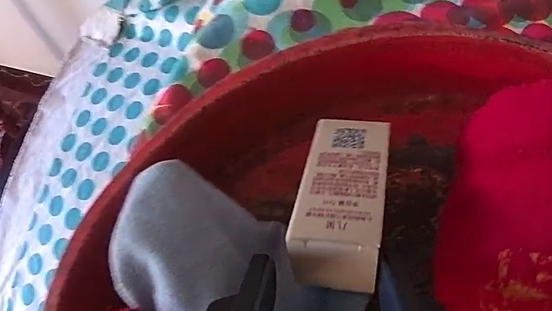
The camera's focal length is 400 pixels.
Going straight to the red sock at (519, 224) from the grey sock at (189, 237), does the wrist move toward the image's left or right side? right
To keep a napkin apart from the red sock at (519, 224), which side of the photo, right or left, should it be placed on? left
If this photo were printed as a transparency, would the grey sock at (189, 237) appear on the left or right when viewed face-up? left
